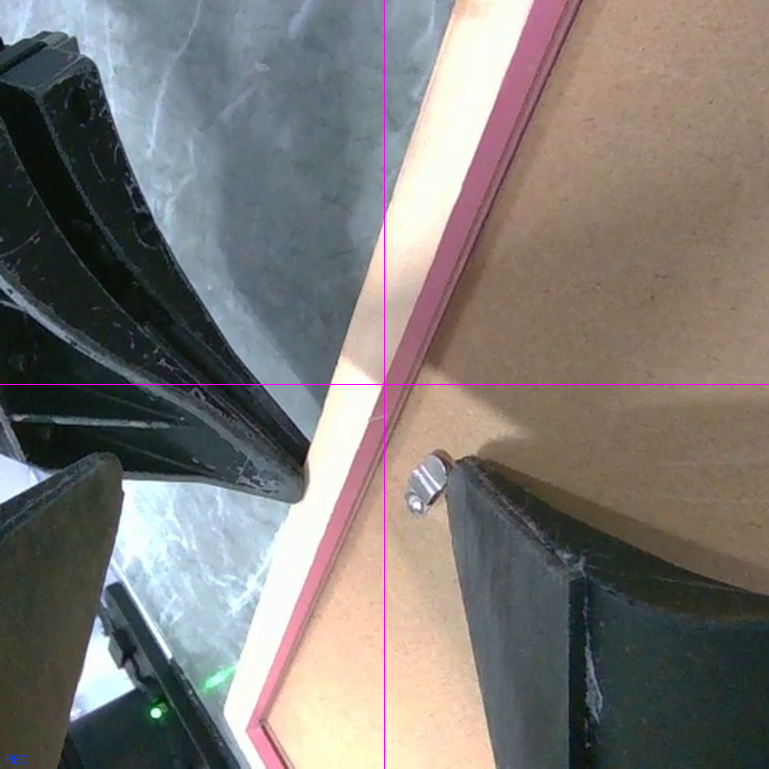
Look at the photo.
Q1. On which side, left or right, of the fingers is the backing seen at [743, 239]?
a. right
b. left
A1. a. right

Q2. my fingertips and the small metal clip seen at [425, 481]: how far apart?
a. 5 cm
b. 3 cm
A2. b. 3 cm

